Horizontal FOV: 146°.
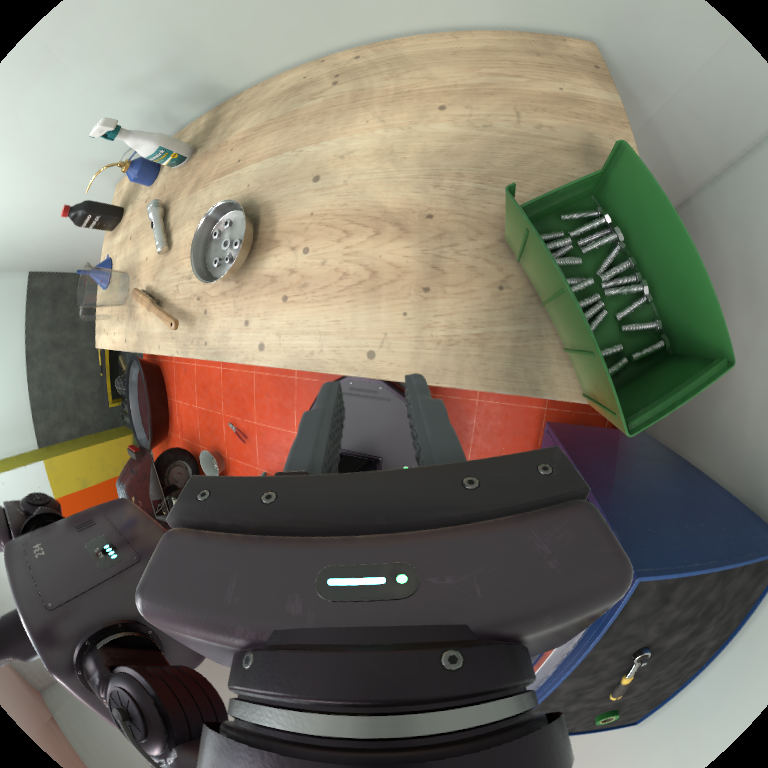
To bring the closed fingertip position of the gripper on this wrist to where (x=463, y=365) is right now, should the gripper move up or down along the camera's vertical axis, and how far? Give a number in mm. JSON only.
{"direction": "up", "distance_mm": 28}

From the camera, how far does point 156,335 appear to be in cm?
56.6

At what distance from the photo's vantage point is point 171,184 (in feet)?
1.673

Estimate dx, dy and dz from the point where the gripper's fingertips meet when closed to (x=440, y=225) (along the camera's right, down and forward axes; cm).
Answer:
(7.6, -20.4, 17.4)

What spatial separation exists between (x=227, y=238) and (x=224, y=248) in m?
0.018

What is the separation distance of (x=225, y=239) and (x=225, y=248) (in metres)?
0.018

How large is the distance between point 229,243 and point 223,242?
0.060 feet

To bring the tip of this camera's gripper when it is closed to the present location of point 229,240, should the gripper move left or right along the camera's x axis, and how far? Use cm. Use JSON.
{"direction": "left", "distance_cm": 26.1}

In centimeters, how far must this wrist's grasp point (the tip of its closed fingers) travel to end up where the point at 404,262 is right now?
25.5

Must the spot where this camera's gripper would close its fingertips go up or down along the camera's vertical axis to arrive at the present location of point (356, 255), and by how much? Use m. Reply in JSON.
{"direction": "up", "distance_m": 0.178}

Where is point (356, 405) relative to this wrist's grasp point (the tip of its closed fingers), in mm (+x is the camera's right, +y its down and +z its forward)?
(-97, 75, 961)

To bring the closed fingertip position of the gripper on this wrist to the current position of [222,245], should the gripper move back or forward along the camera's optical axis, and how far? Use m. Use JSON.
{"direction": "forward", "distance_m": 0.276}

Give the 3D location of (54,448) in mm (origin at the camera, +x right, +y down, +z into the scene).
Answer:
(-3046, 596, 1531)

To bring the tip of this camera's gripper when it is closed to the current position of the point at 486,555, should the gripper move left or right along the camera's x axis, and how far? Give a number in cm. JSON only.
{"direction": "right", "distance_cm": 2.5}

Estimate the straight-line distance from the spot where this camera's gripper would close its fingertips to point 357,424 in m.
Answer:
0.986

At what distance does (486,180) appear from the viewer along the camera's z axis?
0.308 meters

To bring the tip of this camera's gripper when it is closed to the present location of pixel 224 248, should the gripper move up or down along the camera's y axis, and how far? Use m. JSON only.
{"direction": "up", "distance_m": 0.241}

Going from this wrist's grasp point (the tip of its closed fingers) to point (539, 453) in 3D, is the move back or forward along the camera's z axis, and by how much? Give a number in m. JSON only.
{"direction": "back", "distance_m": 0.089}

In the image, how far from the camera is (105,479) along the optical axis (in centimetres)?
193.2

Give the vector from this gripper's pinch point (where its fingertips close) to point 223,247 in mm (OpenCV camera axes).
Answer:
(-275, -244, 275)
